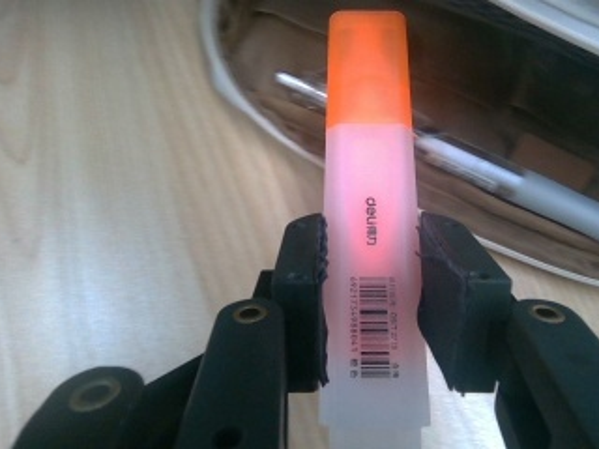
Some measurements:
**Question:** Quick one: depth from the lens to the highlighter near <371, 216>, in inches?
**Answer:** 3.5 in

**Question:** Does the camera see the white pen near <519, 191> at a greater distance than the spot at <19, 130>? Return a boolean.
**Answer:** false

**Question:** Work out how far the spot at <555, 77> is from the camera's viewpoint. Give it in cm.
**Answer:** 15.0 cm

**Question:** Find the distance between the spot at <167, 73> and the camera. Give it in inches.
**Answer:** 6.9 in

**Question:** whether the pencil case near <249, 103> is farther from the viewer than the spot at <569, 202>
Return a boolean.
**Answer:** true

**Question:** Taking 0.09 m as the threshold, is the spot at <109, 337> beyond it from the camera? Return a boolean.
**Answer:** true

